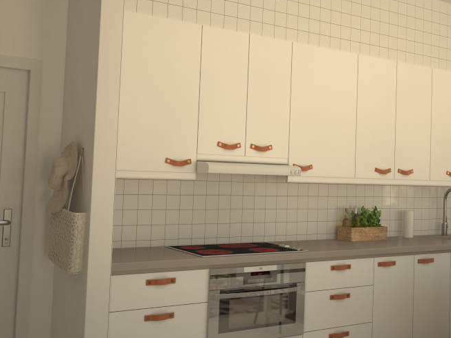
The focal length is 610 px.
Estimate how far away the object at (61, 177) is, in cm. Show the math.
Edge pixels: (71, 142), (53, 213)
Actual size ≈ 39.8 cm
Size in pixels = sqrt((71 - 53)^2 + (213 - 142)^2) = 73 px
Depth = focal length * actual size / size in pixels = 610 * 39.8 / 73 = 332.6 cm
